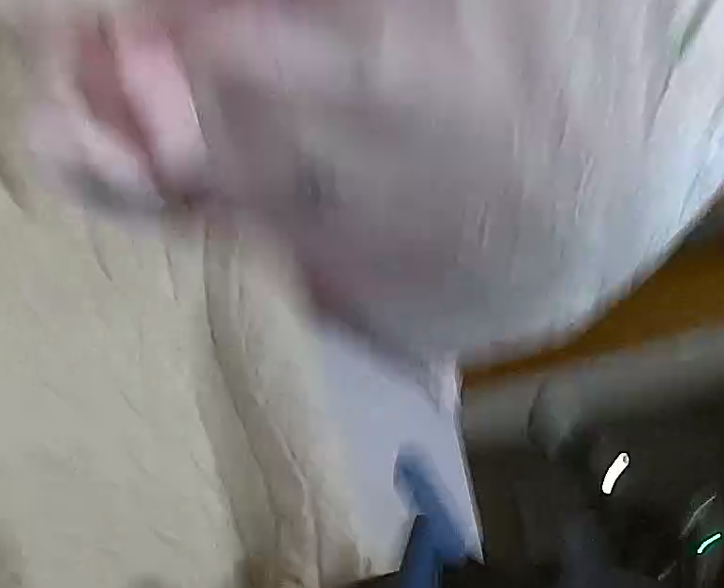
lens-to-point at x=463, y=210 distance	28.7 cm
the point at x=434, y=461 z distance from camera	52.6 cm
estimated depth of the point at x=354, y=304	36.7 cm
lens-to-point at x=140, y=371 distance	21.1 cm
